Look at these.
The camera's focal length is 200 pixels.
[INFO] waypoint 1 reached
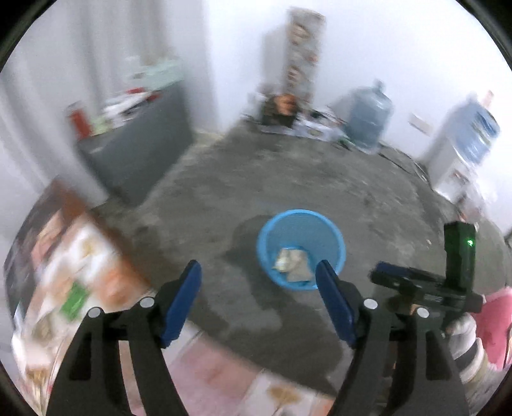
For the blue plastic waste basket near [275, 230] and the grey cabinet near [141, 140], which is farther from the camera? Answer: The grey cabinet.
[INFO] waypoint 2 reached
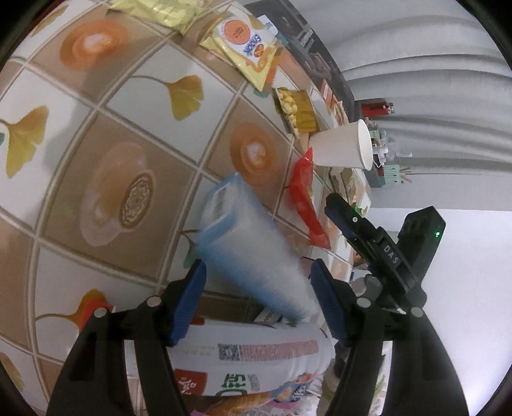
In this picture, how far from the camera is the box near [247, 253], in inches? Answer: 5 inches.
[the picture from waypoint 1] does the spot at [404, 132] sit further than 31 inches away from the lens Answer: Yes.
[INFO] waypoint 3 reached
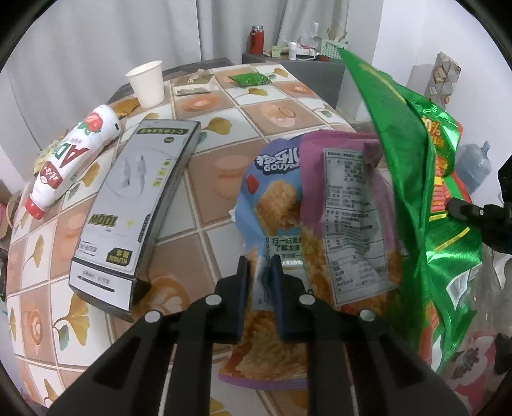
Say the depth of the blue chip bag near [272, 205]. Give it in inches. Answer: 5 inches.
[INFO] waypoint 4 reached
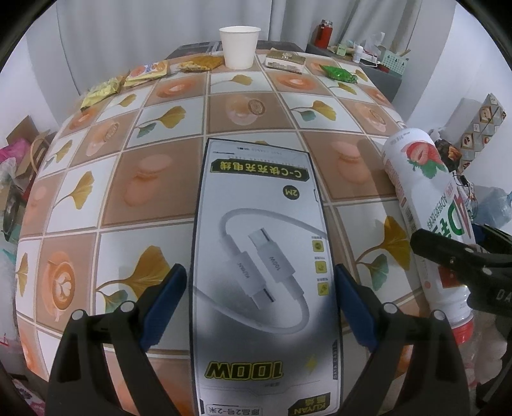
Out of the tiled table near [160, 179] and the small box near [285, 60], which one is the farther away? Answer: The small box.
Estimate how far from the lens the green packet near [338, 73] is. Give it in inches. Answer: 11 inches.
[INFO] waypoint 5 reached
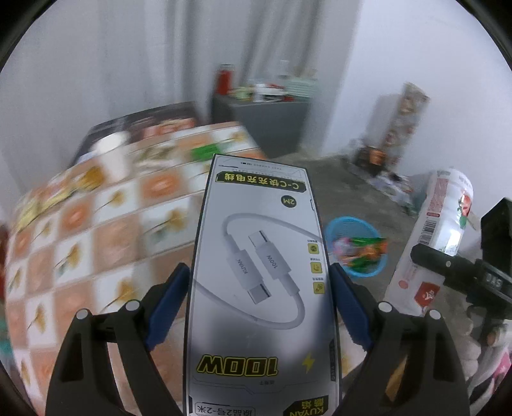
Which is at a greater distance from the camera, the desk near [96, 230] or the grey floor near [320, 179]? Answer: The grey floor.
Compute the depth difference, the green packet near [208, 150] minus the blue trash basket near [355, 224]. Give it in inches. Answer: -12 inches.
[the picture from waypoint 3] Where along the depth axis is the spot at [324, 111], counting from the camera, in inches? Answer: 11 inches.
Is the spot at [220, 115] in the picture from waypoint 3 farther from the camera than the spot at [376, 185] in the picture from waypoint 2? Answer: No.
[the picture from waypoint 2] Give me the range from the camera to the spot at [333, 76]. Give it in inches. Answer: 20 inches.
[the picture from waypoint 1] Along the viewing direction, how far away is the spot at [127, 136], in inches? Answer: 25 inches.
